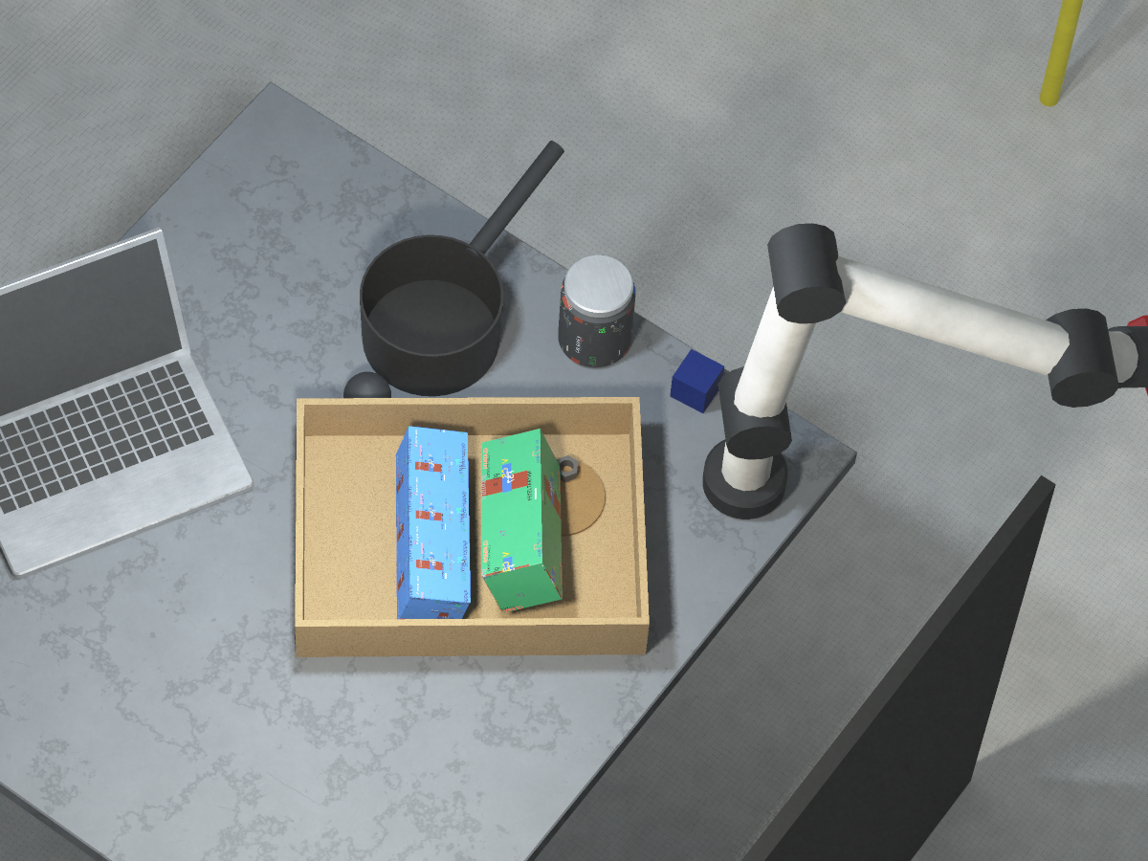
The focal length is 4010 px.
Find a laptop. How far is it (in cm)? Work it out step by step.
Location: (102, 408)
Edge pixels: (38, 271), (134, 534)
Apparent size = sqrt((134 - 38)^2 + (534 - 271)^2) = 280 px
Actual size ≈ 32.4 cm
Depth = focal length * actual size / apparent size = 4010 * 32.4 / 280 = 464.0 cm
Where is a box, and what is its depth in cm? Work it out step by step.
Location: (432, 524)
Edge pixels: (396, 522), (468, 521)
Apparent size = sqrt((468 - 396)^2 + (522 - 521)^2) = 72 px
Actual size ≈ 8.3 cm
Depth = focal length * actual size / apparent size = 4010 * 8.3 / 72 = 462.3 cm
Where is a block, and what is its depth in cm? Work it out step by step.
Location: (696, 381)
Edge pixels: (685, 403), (708, 358)
Apparent size = sqrt((708 - 685)^2 + (403 - 358)^2) = 51 px
Actual size ≈ 6.0 cm
Depth = focal length * actual size / apparent size = 4010 * 6.0 / 51 = 471.8 cm
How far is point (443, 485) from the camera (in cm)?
461.7
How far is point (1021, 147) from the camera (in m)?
5.72
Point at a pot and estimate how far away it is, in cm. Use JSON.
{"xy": [440, 301], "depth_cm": 482.8}
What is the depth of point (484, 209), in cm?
563.4
